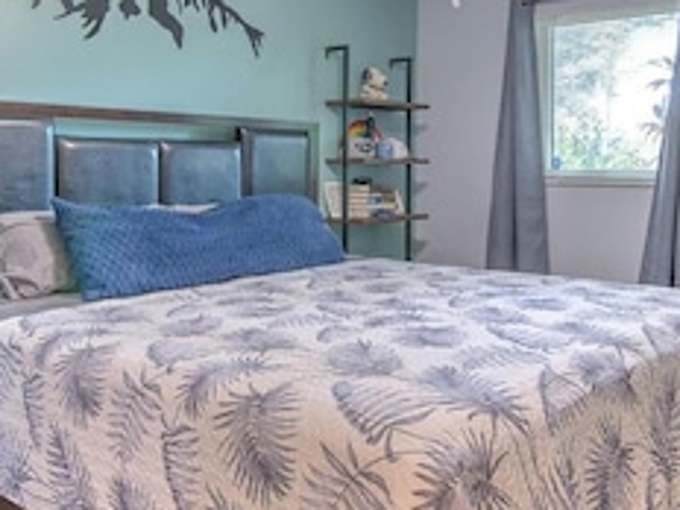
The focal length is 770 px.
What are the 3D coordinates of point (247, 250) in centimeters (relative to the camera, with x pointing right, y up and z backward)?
(-36, 4, -307)

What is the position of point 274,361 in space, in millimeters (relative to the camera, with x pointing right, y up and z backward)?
(-146, -227, -1778)

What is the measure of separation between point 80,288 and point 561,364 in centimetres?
166

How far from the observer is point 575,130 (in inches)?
173

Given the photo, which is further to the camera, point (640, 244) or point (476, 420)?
point (640, 244)

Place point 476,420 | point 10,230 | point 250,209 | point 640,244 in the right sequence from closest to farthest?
point 476,420, point 10,230, point 250,209, point 640,244

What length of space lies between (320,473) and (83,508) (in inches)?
33.6

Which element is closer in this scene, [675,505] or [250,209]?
[675,505]

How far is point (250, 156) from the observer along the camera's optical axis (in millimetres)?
3810

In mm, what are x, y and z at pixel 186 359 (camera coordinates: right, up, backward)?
(-355, -228, -1842)

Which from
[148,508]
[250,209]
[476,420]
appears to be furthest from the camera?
[250,209]

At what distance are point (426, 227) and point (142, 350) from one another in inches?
131

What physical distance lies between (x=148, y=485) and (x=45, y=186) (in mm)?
1597

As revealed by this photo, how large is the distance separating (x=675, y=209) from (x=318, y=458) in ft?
9.74

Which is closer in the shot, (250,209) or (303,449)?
(303,449)

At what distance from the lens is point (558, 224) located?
4461 millimetres

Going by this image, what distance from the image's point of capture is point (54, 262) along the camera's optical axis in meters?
2.73

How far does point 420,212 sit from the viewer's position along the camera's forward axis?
5045mm

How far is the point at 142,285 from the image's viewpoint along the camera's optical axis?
2662mm

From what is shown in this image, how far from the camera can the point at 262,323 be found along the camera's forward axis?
2.18 m

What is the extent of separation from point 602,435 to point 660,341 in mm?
497

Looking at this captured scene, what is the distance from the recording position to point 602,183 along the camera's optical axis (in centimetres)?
426

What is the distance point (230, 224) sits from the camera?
3113 mm
